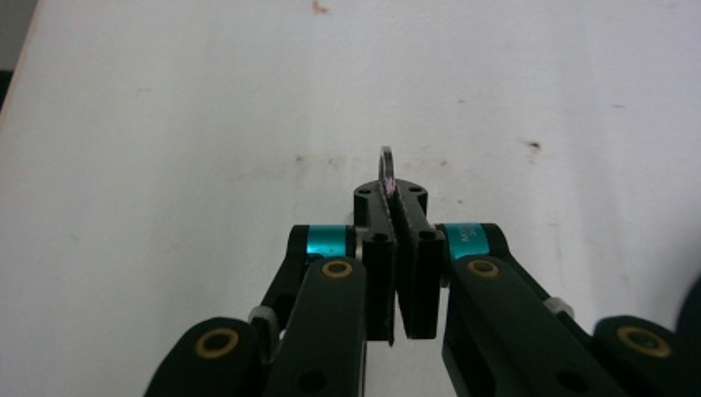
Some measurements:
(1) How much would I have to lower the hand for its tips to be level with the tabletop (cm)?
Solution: Approx. 5.2 centimetres.
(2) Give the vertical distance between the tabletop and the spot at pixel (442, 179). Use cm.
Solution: Approx. 0.0 centimetres.
